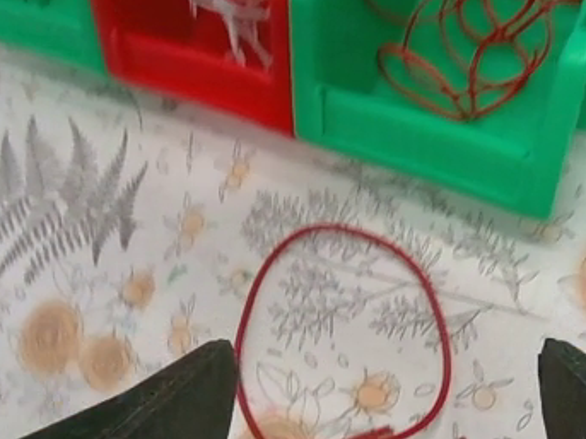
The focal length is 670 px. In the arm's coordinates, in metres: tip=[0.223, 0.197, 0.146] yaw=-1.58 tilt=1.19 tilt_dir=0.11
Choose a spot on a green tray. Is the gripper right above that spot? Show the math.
Green tray: at (503, 158)
Where the gripper would land: (490, 413)
Offset right in the picture ≈ 0.016 m
Offset up in the picture ≈ 0.092 m
Picture right, in the arm's axes = (cos(yaw), sin(yaw)) = (cos(-1.58), sin(-1.58)) = (-0.009, -1.000)
Picture up, in the arm's axes = (-sin(yaw), cos(yaw)) = (1.000, -0.009)
Move = offset right × picture right + offset up × picture up = 0.016 × (-0.009, -1.000) + 0.092 × (1.000, -0.009) = (0.092, -0.017) m
Target = tip + move = (0.223, 0.197) + (0.092, -0.017) = (0.315, 0.180) m
Length of the move = √(0.092² + (-0.017)²) = 0.094 m
Lined up (within 0.02 m)? 0.094 ≥ 0.02, so no
